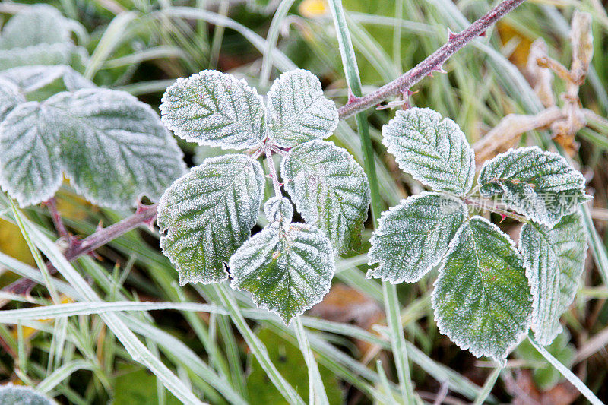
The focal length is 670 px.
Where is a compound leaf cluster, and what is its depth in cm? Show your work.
Location: (238, 188)
Edge pixels: (233, 77), (290, 318)
Size in pixels = √((290 − 233)² + (318 − 77)²) = 248 px
Actual size ≈ 9.3 cm
Depth = focal length × actual size / size in pixels = 670 × 9.3 / 248 = 25.1 cm
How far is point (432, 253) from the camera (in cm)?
25.2
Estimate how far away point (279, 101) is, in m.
0.252
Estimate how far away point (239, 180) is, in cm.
25.1
